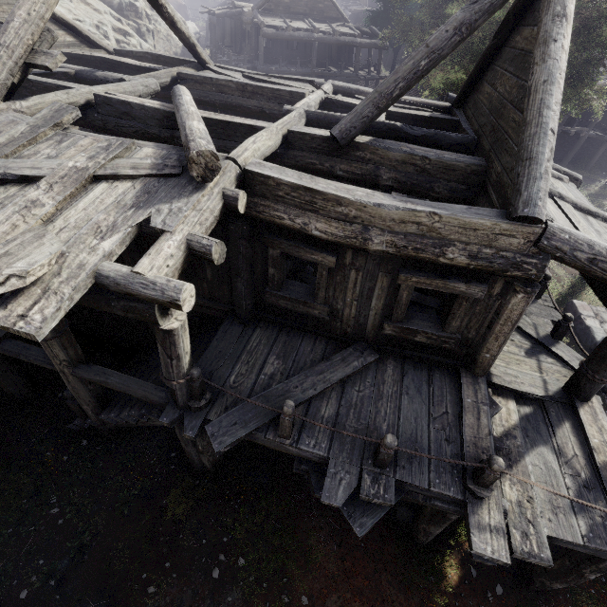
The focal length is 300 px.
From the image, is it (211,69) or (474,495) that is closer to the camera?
(474,495)

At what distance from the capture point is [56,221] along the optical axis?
12.2ft

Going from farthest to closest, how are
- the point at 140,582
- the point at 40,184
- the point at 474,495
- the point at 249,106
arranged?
1. the point at 249,106
2. the point at 140,582
3. the point at 474,495
4. the point at 40,184

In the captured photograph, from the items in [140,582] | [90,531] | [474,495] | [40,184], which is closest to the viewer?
[40,184]

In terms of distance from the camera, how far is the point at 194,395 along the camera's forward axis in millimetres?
4941

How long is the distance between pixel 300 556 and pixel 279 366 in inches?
140

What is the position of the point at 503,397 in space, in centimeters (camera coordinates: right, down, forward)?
(390, 184, 593)

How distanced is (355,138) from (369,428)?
562 cm

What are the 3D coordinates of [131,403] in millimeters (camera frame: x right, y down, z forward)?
(-3416, 1986, 6023)

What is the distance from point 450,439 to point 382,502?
5.31ft

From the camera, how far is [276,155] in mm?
6738

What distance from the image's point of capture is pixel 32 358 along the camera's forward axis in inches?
217

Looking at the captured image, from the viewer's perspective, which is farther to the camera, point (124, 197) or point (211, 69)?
point (211, 69)

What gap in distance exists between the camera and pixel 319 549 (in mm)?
6035

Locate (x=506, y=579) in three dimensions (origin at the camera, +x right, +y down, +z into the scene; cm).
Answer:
(409, 556, 611)

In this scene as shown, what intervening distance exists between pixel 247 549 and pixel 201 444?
2101 mm

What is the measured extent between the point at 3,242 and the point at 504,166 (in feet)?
23.0

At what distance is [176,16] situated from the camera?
912cm

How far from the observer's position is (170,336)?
4055mm

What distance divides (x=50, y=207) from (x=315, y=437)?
4876mm

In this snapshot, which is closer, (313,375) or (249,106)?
(313,375)

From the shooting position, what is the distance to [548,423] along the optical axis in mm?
5625

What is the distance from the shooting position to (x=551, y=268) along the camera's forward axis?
1446 cm
